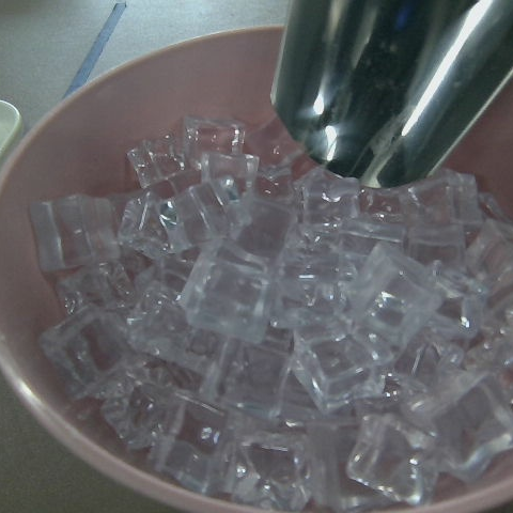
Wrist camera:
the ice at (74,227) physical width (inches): 1.1
